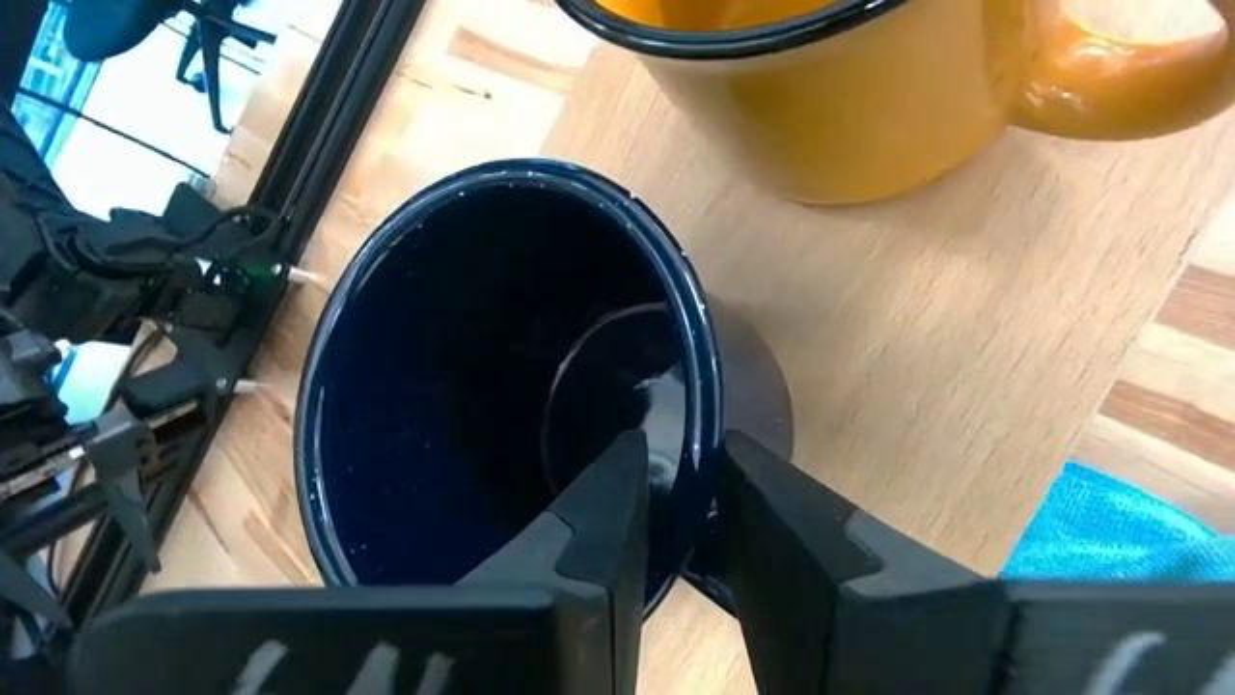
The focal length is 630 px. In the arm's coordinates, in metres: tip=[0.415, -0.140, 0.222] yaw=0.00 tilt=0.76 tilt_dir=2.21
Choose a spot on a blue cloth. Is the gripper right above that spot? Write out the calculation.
Blue cloth: at (1108, 533)
Spot straight below the gripper: (808, 471)
Error right in the image ~ 0.086 m
Error up in the image ~ -0.021 m
Image right, in the arm's axes = (cos(yaw), sin(yaw)) = (cos(0.00), sin(0.00)) = (1.000, 0.000)
Image up, in the arm's axes = (-sin(yaw), cos(yaw)) = (0.000, 1.000)
Move = error right * image right + error up * image up = 0.086 * (1.000, 0.000) + (-0.021) * (0.000, 1.000) = (0.086, -0.021) m
Goal = tip + move = (0.415, -0.140) + (0.086, -0.021) = (0.501, -0.161) m
Distance to move = sqrt(0.086**2 + (-0.021)**2) = 0.089 m
Lined up (within 0.02 m)? 0.089 >= 0.02, so no
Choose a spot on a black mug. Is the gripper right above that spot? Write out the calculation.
Black mug: at (525, 253)
Spot straight below the gripper: (808, 471)
Error right in the image ~ -0.047 m
Error up in the image ~ 0.050 m
Image right, in the arm's axes = (cos(yaw), sin(yaw)) = (cos(0.00), sin(0.00)) = (1.000, 0.000)
Image up, in the arm's axes = (-sin(yaw), cos(yaw)) = (0.000, 1.000)
Move = error right * image right + error up * image up = -0.047 * (1.000, 0.000) + 0.050 * (0.000, 1.000) = (-0.047, 0.050) m
Goal = tip + move = (0.415, -0.140) + (-0.047, 0.050) = (0.368, -0.090) m
Distance to move = sqrt((-0.047)**2 + 0.050**2) = 0.069 m
Lined up (within 0.02 m)? 0.069 >= 0.02, so no
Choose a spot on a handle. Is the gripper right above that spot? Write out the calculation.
Handle: at (1112, 89)
Spot straight below the gripper: (808, 471)
Error right in the image ~ 0.077 m
Error up in the image ~ 0.077 m
Image right, in the arm's axes = (cos(yaw), sin(yaw)) = (cos(0.00), sin(0.00)) = (1.000, 0.000)
Image up, in the arm's axes = (-sin(yaw), cos(yaw)) = (0.000, 1.000)
Move = error right * image right + error up * image up = 0.077 * (1.000, 0.000) + 0.077 * (0.000, 1.000) = (0.077, 0.077) m
Goal = tip + move = (0.415, -0.140) + (0.077, 0.077) = (0.492, -0.063) m
Distance to move = sqrt(0.077**2 + 0.077**2) = 0.109 m
Lined up (within 0.02 m)? 0.109 >= 0.02, so no
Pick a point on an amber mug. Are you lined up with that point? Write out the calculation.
Amber mug: at (851, 93)
Spot straight below the gripper: (808, 471)
Error right in the image ~ 0.030 m
Error up in the image ~ 0.069 m
Image right, in the arm's axes = (cos(yaw), sin(yaw)) = (cos(0.00), sin(0.00)) = (1.000, 0.000)
Image up, in the arm's axes = (-sin(yaw), cos(yaw)) = (0.000, 1.000)
Move = error right * image right + error up * image up = 0.030 * (1.000, 0.000) + 0.069 * (0.000, 1.000) = (0.030, 0.069) m
Goal = tip + move = (0.415, -0.140) + (0.030, 0.069) = (0.445, -0.071) m
Distance to move = sqrt(0.030**2 + 0.069**2) = 0.075 m
Lined up (within 0.02 m)? 0.075 >= 0.02, so no
